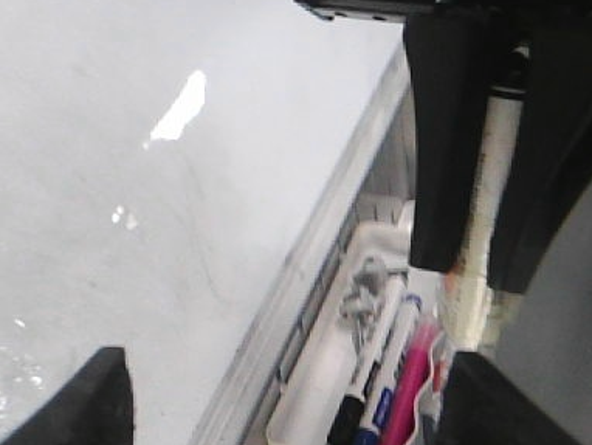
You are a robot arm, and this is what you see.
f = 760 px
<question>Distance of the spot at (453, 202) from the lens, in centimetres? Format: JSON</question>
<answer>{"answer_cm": 21.2}</answer>
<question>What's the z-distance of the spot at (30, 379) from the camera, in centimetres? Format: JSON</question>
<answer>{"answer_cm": 28.5}</answer>
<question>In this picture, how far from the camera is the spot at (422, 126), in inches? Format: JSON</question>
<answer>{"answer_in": 8.4}</answer>
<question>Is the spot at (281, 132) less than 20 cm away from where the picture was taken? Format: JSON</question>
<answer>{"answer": false}</answer>
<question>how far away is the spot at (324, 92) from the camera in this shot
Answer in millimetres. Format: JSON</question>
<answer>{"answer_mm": 443}</answer>
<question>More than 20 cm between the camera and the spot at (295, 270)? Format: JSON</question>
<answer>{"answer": true}</answer>
